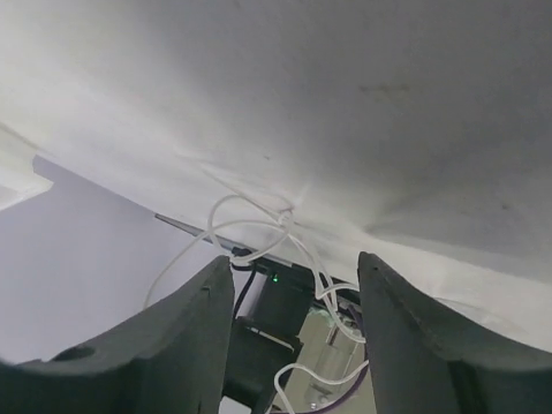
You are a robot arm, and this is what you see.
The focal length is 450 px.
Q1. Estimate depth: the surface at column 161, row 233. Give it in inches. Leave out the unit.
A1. 30.6

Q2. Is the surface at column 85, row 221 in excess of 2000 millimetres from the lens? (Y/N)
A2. N

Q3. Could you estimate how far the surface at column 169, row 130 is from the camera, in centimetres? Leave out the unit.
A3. 13.5

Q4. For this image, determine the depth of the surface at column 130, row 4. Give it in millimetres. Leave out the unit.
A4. 70

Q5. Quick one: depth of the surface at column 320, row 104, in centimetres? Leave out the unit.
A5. 7.3

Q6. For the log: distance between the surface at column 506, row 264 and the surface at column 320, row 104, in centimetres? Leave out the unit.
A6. 7.4

